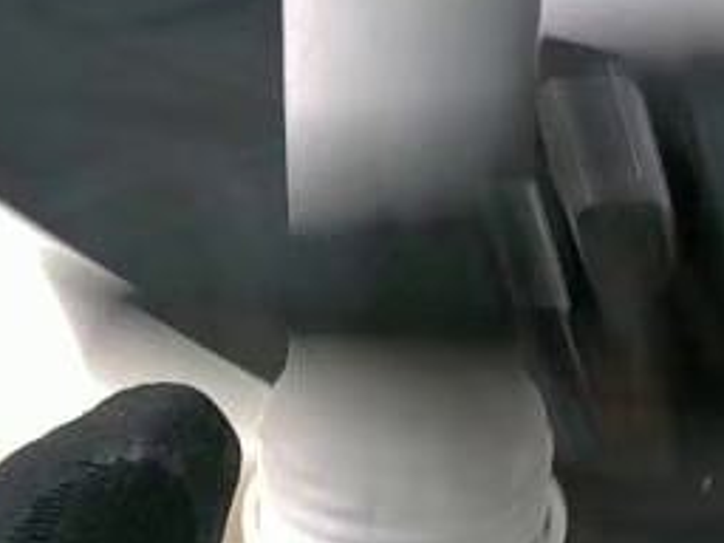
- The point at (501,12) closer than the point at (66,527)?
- no
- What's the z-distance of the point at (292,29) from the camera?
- The point at (292,29) lies at roughly 20.3 centimetres from the camera.
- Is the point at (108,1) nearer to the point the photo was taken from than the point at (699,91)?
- no
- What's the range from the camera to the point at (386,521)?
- The distance from the camera to the point at (386,521) is 22.2 centimetres.
